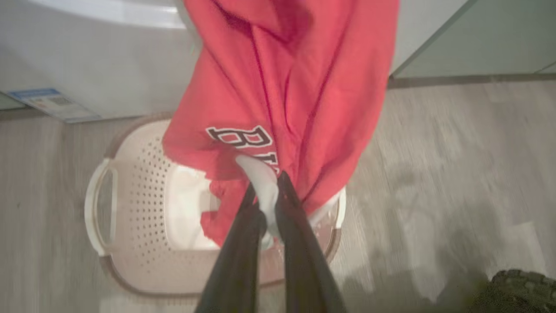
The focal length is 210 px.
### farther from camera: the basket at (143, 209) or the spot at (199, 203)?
spot at (199, 203)

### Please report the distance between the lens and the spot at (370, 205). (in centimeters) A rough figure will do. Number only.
47

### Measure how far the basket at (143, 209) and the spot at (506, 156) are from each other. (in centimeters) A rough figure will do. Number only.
85

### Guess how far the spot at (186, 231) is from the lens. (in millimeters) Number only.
395

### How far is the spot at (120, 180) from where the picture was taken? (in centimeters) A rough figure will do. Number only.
30

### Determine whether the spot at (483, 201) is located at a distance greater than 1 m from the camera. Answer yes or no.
No.

